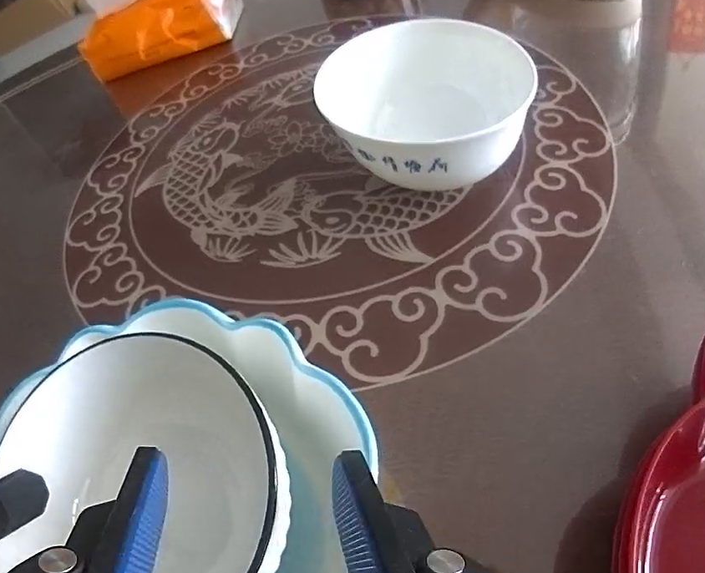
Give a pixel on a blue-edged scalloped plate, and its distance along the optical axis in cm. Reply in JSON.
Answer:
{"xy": [316, 421], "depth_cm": 16.6}

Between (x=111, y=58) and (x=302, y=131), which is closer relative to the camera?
(x=302, y=131)

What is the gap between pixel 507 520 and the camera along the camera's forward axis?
17.8 centimetres

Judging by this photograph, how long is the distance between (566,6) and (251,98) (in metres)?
0.284

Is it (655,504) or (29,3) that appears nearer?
(655,504)

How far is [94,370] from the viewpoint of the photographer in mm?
166

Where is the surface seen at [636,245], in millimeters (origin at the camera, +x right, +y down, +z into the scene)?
(146, -23, 234)

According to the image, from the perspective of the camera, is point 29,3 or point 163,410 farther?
point 29,3

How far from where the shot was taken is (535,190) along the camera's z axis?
26.5 cm

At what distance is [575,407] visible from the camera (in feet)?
0.649

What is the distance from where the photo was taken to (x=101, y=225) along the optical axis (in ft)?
1.062

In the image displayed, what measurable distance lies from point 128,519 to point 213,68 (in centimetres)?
41.1

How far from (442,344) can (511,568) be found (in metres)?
0.100

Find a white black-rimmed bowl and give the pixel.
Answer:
[158, 438]

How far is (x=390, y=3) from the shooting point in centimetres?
41.5

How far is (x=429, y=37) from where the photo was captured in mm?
276

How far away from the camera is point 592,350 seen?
0.209 metres

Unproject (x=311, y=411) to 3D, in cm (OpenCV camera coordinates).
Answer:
(-1.3, 4.1, 16.7)

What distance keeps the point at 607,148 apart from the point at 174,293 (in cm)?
26.6
